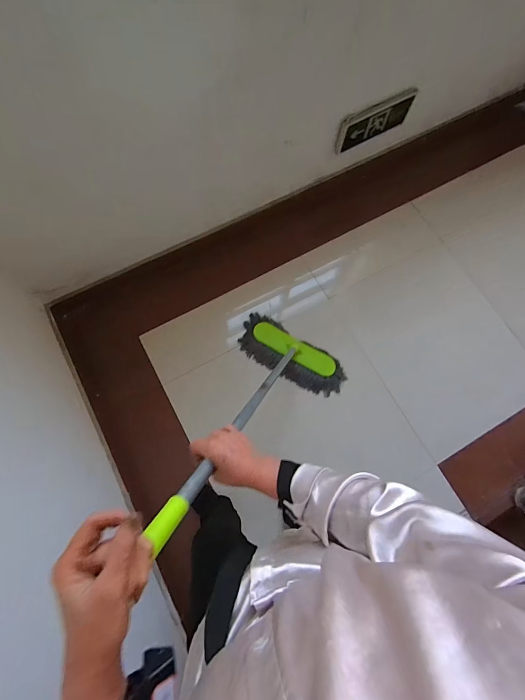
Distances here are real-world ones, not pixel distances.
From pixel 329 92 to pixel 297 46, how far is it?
204 millimetres

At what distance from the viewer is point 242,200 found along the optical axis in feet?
4.552

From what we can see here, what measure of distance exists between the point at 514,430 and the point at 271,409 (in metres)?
0.988

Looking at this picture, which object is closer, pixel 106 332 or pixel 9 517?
pixel 9 517

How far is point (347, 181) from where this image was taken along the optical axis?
60.83 inches

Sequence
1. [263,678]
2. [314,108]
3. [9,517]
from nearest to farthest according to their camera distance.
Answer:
1. [263,678]
2. [9,517]
3. [314,108]

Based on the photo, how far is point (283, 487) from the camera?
45.7cm

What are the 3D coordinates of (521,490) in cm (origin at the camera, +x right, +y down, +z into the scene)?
(98.7, 53.6, 125.2)

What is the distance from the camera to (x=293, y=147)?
1273 mm

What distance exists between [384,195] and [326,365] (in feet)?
3.243

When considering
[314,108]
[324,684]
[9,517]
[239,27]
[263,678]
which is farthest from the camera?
[314,108]

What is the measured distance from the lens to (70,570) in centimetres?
28.8

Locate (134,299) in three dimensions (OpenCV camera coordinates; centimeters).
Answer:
(-54.3, -21.3, 138.7)

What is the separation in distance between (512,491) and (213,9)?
194.8 cm

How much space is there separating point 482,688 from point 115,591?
0.868 feet

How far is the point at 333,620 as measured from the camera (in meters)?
0.210

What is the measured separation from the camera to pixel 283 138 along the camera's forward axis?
4.064ft

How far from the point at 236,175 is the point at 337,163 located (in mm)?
470

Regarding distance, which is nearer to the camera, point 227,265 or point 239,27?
point 239,27

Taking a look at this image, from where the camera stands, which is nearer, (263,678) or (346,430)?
(263,678)

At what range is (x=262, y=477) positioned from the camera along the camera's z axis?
47.8 centimetres

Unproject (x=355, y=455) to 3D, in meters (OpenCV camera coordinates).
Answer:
(0.367, 0.414, 1.293)

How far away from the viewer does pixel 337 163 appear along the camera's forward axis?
145.1 centimetres
